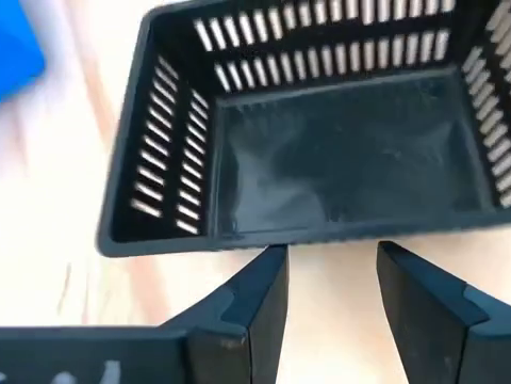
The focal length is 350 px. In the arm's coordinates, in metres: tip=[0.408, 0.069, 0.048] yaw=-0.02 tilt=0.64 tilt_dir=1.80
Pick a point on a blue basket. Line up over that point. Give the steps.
Blue basket: pixel (5, 63)
Where the gripper would land: (350, 265)
Offset right in the image ≈ -0.192 m
Offset up in the image ≈ 0.112 m
Image right, in the arm's axes = (cos(yaw), sin(yaw)) = (cos(-0.02), sin(-0.02)) = (1.000, -0.020)
Image up, in the arm's axes = (-sin(yaw), cos(yaw)) = (0.020, 1.000)
Move = offset right × image right + offset up × image up = -0.192 × (1.000, -0.020) + 0.112 × (0.020, 1.000) = (-0.190, 0.116) m
Target = tip + move = (0.408, 0.069) + (-0.190, 0.116) = (0.218, 0.185) m
Distance to move = √((-0.190)² + 0.116²) = 0.223 m
Already lined up (within 0.02 m)? 0.223 ≥ 0.02, so no
